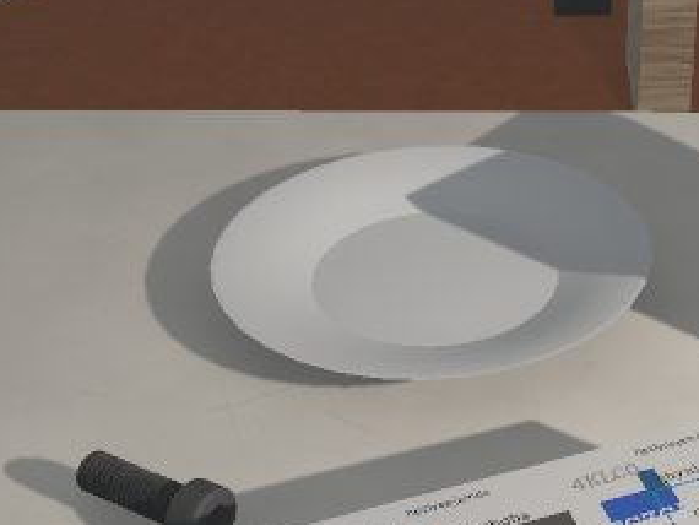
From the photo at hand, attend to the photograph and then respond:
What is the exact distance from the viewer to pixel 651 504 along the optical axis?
1.244 feet

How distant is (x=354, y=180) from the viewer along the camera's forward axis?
0.663 metres

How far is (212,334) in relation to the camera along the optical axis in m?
0.582

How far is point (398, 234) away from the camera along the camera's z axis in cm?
63.5

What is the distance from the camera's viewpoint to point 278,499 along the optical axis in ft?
1.599

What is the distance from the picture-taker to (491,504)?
38.7 centimetres

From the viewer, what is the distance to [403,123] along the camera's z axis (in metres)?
0.747
